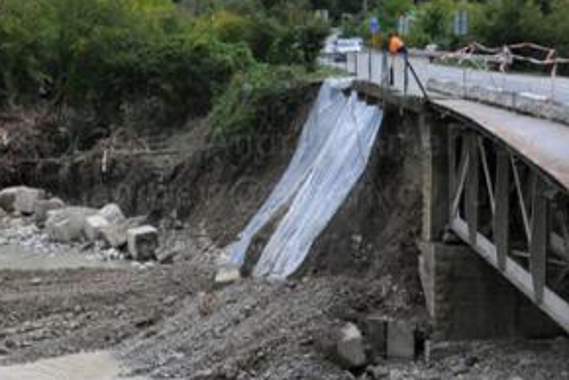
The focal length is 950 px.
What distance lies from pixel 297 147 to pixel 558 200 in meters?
14.8

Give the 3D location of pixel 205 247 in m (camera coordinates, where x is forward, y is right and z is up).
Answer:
(27.64, -2.30, -1.67)

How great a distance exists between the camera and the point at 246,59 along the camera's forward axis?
36.4 metres

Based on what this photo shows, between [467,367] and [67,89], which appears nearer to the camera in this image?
[467,367]

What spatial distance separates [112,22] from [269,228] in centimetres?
2025

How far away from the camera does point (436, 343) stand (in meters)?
18.4

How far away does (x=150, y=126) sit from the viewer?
3737cm

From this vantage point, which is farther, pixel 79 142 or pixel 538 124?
pixel 79 142

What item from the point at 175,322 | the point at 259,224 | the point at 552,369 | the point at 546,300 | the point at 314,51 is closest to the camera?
the point at 546,300

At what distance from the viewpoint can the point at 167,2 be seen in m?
49.7

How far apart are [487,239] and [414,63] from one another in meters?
12.0

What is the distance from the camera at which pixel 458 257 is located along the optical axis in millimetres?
18640

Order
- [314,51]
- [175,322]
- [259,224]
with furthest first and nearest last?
[314,51], [259,224], [175,322]

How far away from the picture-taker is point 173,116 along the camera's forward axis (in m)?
37.6

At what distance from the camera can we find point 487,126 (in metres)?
14.4

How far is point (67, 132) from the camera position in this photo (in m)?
39.1

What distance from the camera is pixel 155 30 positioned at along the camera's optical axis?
41113 mm

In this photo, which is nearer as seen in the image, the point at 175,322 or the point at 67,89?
the point at 175,322

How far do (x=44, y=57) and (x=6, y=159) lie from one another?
712cm

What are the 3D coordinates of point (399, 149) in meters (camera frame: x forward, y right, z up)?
(22.62, 2.73, 0.96)

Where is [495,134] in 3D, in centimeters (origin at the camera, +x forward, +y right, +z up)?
(1378, 306, 81)

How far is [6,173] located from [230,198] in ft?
40.8

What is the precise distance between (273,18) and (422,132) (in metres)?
21.9
